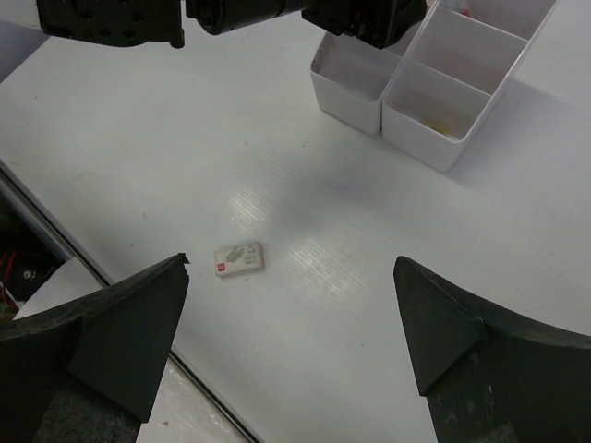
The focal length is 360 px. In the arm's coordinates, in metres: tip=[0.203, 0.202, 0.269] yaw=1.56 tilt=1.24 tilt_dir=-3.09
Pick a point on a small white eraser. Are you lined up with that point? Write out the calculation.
Small white eraser: at (243, 258)
Spot straight below the gripper: (342, 320)
Error right in the image ≈ -0.107 m
Error up in the image ≈ 0.067 m
Image right, in the arm's axes = (cos(yaw), sin(yaw)) = (cos(1.56), sin(1.56)) = (0.011, 1.000)
Image up, in the arm's axes = (-sin(yaw), cos(yaw)) = (-1.000, 0.011)
Move = error right * image right + error up * image up = -0.107 * (0.011, 1.000) + 0.067 * (-1.000, 0.011) = (-0.068, -0.106) m
Target = tip + move = (0.203, 0.202) + (-0.068, -0.106) = (0.135, 0.096) m
Distance to move = sqrt((-0.068)^2 + (-0.106)^2) = 0.126 m
Lined up (within 0.02 m)? 0.126 >= 0.02, so no
